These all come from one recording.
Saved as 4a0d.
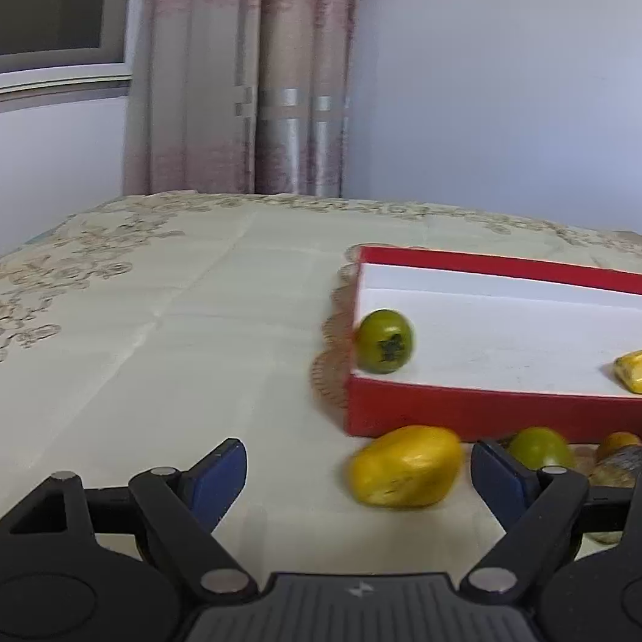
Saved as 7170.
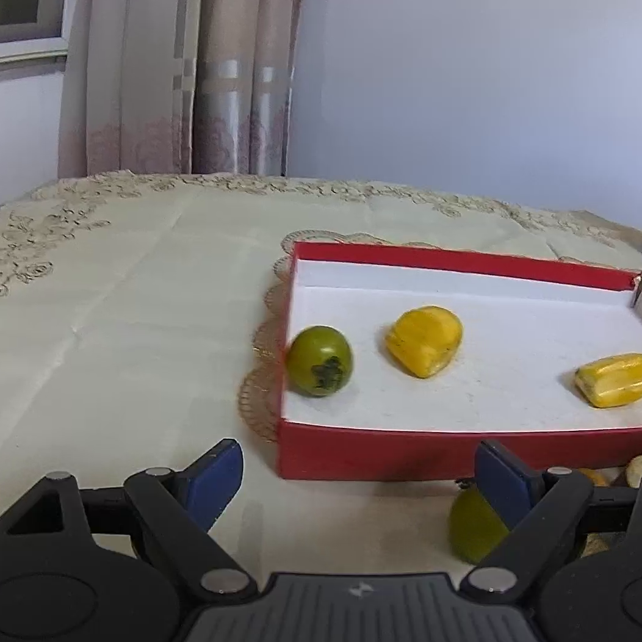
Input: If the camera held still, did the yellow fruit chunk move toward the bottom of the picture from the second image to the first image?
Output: yes
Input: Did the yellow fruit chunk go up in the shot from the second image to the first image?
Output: no
